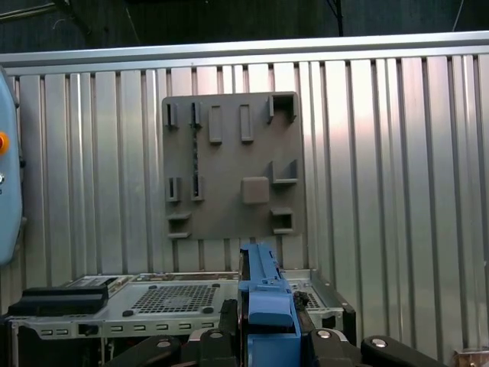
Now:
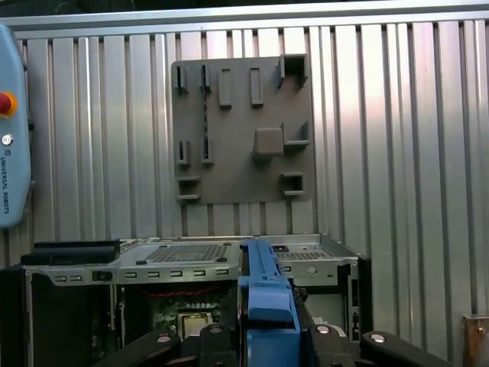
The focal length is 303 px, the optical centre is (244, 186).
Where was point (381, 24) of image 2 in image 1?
[370, 59]
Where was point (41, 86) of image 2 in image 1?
[33, 121]
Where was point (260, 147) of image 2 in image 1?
[246, 197]
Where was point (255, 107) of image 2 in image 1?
[245, 143]
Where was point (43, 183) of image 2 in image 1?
[34, 218]
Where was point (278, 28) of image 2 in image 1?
[268, 63]
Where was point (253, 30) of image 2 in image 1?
[243, 65]
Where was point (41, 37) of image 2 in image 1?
[33, 73]
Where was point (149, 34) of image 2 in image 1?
[140, 70]
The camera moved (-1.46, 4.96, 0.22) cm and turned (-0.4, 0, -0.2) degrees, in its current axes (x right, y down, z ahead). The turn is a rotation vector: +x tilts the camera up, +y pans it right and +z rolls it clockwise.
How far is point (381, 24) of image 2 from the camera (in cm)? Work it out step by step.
Match in image 1: (370, 59)
Lens distortion: small
Without the rotation = (370, 59) rotated by (0.4, 0, 0.2) degrees = (371, 57)
Shift in y = 57 − 24 = 33 px
Pixels from centre = 57 − 186 = -129 px
Depth = (focal length × move down − pixels from centre × move ahead) ÷ shift = (303 × 4.96 − (-129) × 0.22) ÷ 33 = (1502.88 − (-28.38)) ÷ 33 = 1531.26 ÷ 33 = 46.4 cm
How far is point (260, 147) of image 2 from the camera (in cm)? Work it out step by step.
Match in image 1: (246, 197)
Lens distortion: small
Without the rotation = (246, 197) rotated by (0.4, 0, 0.2) degrees = (246, 195)
Shift in y = 195 − 147 = 48 px
Pixels from centre = 195 − 186 = 9 px
Depth = (focal length × move down − pixels from centre × move ahead) ÷ shift = (303 × 4.96 − 9 × 0.22) ÷ 48 = (1502.88 − 1.98) ÷ 48 = 1500.9 ÷ 48 = 31.3 cm
